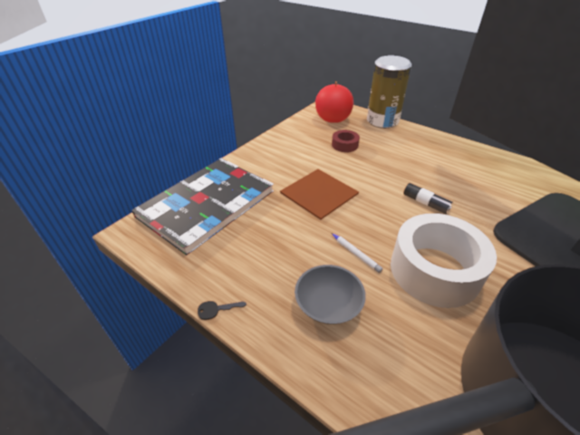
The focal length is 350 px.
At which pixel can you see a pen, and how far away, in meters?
(358,254), 0.455 meters

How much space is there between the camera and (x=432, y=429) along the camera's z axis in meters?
0.214

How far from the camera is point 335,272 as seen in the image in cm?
41.9

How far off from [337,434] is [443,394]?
179 millimetres

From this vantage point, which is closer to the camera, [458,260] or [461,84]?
[458,260]

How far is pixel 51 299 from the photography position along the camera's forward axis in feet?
4.705

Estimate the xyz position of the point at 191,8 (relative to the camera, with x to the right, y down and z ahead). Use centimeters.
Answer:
(-23.3, -49.5, 83.5)

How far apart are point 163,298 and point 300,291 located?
0.558 ft

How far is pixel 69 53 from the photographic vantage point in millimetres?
673

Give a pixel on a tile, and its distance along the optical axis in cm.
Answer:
(319, 193), 55.2 cm

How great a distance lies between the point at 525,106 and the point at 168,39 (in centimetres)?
74.2

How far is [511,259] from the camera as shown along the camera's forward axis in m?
0.455

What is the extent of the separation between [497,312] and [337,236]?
22.3 cm

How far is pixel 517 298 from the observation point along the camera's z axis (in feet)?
1.155

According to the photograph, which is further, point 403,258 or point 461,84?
point 461,84

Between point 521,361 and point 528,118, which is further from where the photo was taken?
point 528,118

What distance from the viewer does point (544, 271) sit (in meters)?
0.328

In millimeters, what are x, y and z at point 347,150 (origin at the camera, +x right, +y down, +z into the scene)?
(105, -122, 645)

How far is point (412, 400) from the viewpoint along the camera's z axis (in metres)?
0.329

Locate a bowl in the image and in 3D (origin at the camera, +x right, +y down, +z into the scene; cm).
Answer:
[330,294], at (4.7, 9.0, 41.3)

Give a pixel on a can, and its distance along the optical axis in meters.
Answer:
[388,91], 0.659 meters
